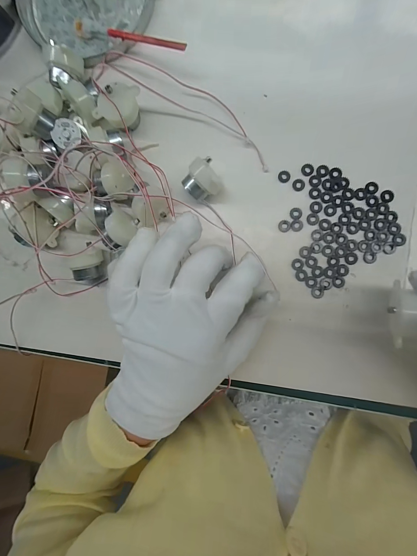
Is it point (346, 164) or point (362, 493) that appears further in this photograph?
point (346, 164)

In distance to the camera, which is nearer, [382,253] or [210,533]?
[210,533]

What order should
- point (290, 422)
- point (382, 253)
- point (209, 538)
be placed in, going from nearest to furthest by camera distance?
point (209, 538) < point (382, 253) < point (290, 422)

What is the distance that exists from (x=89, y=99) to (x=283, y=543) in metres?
0.35

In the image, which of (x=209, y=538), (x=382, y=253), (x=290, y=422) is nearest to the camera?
(x=209, y=538)

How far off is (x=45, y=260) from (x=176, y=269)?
0.485 feet

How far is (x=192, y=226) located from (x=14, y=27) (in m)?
0.28

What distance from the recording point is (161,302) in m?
0.16

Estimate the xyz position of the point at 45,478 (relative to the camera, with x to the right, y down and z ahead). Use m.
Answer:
(-0.170, 0.209, 0.259)

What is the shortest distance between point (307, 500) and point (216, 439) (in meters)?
0.08

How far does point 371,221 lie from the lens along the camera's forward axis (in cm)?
21.4

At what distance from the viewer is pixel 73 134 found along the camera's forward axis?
0.708 ft

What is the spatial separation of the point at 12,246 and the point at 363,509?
0.36m

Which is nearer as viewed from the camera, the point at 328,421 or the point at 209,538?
the point at 209,538

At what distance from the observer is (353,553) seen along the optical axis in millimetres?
143

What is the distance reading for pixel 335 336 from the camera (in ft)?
0.72

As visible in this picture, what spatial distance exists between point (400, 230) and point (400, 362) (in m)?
0.11

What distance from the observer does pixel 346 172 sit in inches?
8.54

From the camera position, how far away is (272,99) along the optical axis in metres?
0.23

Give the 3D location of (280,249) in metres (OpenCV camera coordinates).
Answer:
(0.064, -0.025, 0.223)

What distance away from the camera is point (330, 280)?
21.8 centimetres

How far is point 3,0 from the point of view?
0.23 meters

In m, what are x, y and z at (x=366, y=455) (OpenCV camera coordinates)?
(0.124, 0.139, 0.195)
